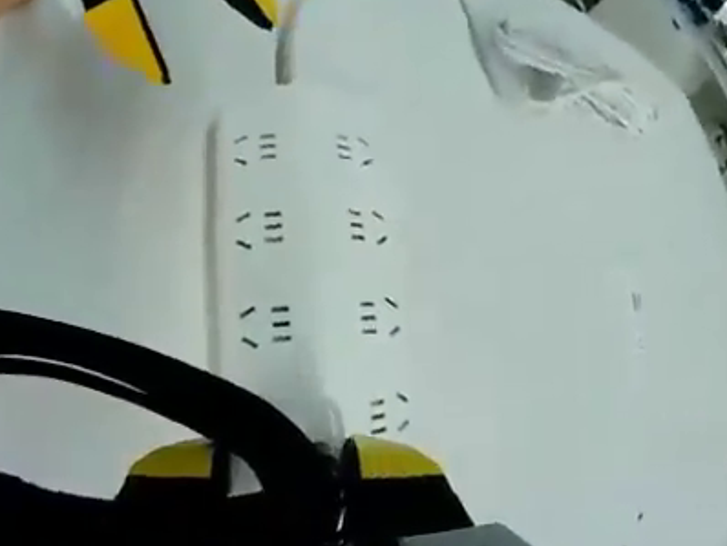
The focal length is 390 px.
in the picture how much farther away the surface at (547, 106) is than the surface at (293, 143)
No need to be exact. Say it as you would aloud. twelve centimetres
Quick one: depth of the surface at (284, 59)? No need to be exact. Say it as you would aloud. twenty-four centimetres
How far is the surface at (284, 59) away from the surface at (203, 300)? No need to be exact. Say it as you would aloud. eighteen centimetres
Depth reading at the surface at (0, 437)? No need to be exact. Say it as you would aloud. thirteen centimetres
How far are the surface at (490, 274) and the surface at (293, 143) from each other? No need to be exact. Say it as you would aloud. fifteen centimetres
